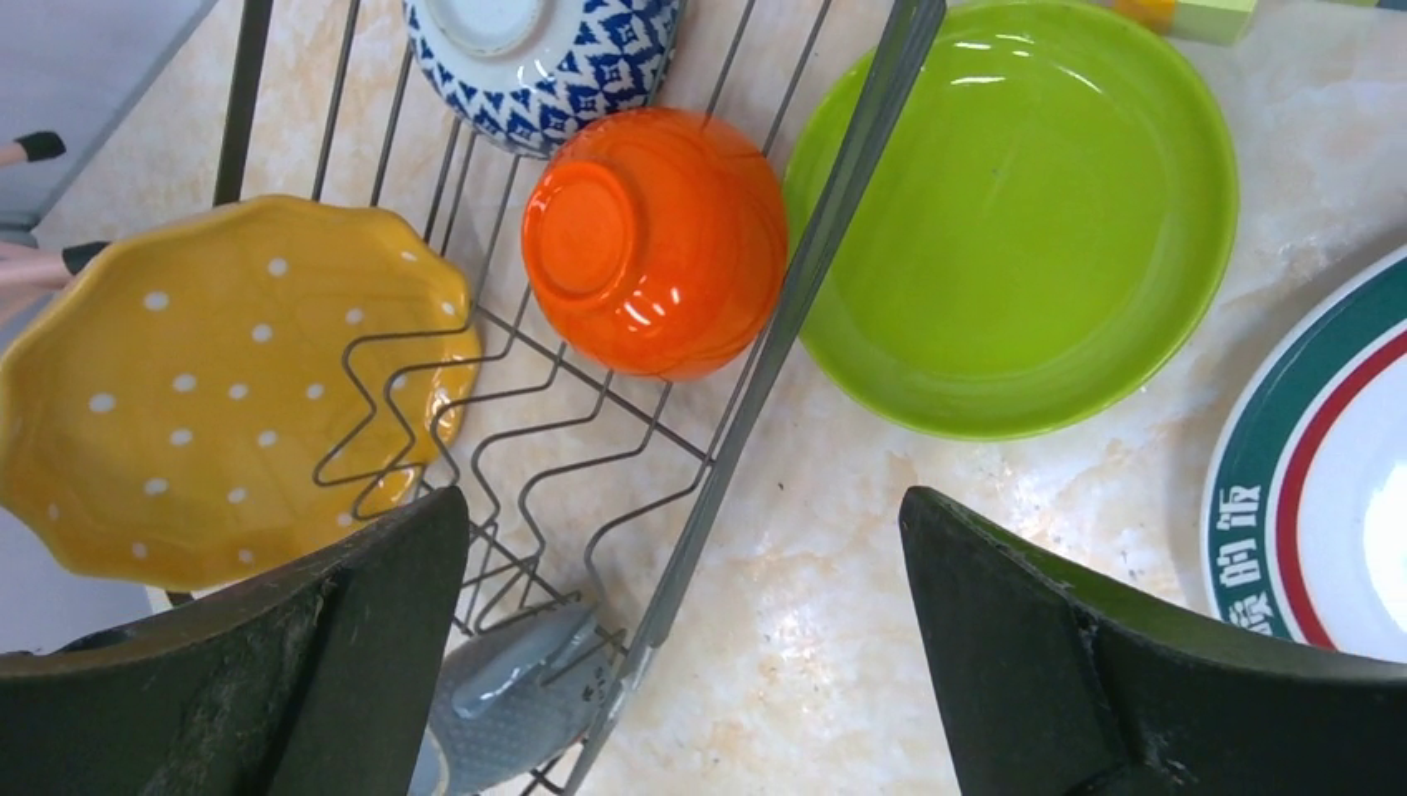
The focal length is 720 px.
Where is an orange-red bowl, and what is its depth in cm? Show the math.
Location: (652, 216)
Edges: (631, 374), (675, 110)
Size in pixels = √((675 - 631)² + (374 - 110)²) = 268 px
Physical size ≈ 10.0 cm
Depth = focal length · physical size / size in pixels = 720 · 10.0 / 268 = 26.9 cm
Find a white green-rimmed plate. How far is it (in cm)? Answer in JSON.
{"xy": [1306, 481], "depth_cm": 22.1}
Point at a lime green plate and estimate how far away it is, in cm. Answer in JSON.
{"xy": [1022, 281], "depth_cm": 25.6}
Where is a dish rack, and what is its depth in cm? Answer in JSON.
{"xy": [588, 415], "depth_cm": 36.3}
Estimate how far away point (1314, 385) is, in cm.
21.3
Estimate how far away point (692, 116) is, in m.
0.266
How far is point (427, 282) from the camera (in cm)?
35.1
